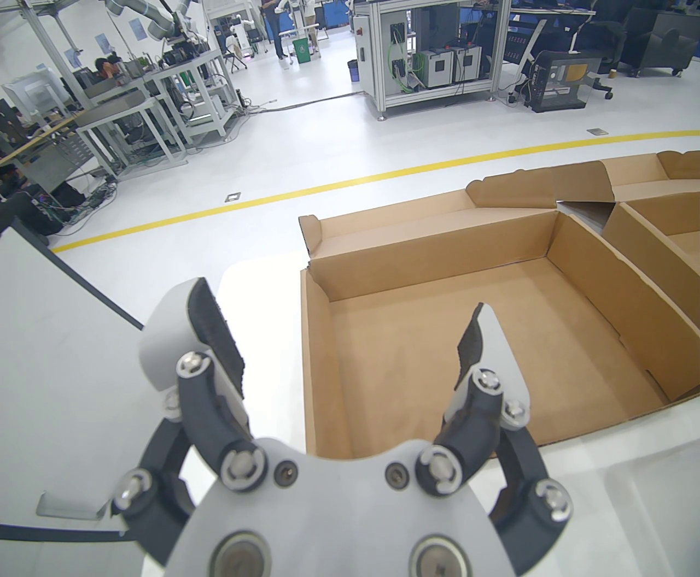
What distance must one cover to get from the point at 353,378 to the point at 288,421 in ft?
0.259

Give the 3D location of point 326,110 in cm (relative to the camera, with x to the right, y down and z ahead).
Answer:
(-18.5, -233.0, 327.5)

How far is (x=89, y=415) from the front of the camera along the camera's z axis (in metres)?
0.407

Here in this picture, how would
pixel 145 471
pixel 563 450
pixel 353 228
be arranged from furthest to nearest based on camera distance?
pixel 353 228, pixel 563 450, pixel 145 471

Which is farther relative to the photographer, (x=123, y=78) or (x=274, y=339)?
(x=123, y=78)

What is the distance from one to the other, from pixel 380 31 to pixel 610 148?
2103mm

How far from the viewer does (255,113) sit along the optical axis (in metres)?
3.734

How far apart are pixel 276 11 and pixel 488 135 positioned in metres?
4.923

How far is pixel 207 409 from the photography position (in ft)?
0.241

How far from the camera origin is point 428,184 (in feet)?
5.959

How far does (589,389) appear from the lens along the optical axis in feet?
0.745

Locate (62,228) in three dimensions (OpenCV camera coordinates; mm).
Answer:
(-2878, -665, 2507)

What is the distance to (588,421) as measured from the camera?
0.695 feet

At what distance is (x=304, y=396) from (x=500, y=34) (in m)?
3.542

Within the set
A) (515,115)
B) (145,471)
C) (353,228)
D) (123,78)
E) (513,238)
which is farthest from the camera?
(123,78)

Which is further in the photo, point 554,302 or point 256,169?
point 256,169

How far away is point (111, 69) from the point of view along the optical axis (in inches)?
120.41

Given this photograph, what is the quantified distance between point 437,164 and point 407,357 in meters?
2.098

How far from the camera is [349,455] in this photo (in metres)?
0.221

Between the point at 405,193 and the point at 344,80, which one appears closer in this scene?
the point at 405,193

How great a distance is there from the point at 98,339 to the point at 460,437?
60.5cm

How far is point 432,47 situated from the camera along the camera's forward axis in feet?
8.670

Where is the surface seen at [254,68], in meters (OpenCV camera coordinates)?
(-1.812, -4.660, 5.192)
